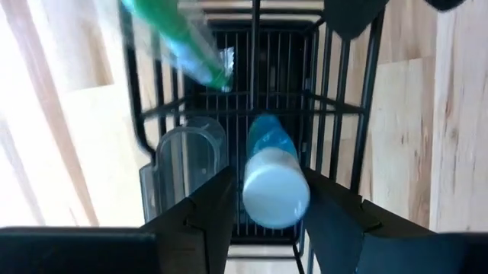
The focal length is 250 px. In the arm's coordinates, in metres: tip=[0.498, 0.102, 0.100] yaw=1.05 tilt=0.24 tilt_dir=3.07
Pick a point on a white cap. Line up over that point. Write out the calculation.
White cap: pixel (276, 196)
Spot straight below the gripper: (268, 182)
Gap right in the image ≈ 0.003 m
Gap up in the image ≈ 0.004 m
Image right, in the arm's axes = (cos(yaw), sin(yaw)) = (cos(1.05), sin(1.05)) = (0.498, 0.867)
Image up, in the arm's axes = (-sin(yaw), cos(yaw)) = (-0.867, 0.498)
Move = gap right * image right + gap up * image up = 0.003 * (0.498, 0.867) + 0.004 * (-0.867, 0.498) = (-0.002, 0.005) m
Goal = tip + move = (0.498, 0.102) + (-0.002, 0.005) = (0.496, 0.107) m
Length of the move = sqrt((-0.002)^2 + 0.005^2) = 0.005 m
Lined up before the move (within 0.02 m)? 0.005 < 0.02, so yes
